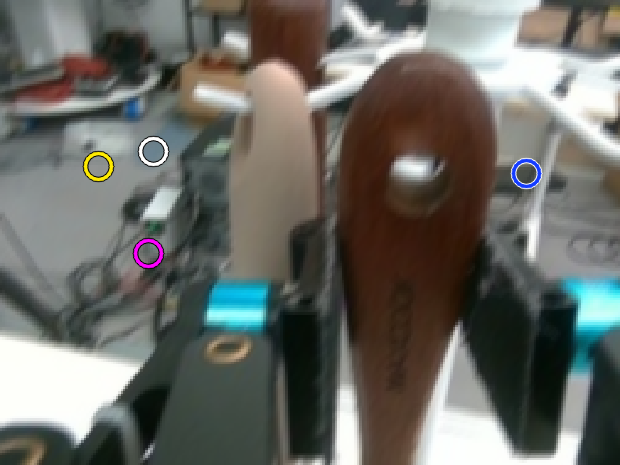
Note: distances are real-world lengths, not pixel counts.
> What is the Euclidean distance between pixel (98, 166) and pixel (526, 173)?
1.82 m.
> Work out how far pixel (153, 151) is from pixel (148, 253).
0.82 m.
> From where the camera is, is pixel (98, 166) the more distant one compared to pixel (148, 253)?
Yep.
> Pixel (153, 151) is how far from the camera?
2.51 m.
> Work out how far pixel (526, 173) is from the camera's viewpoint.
2.24 m.
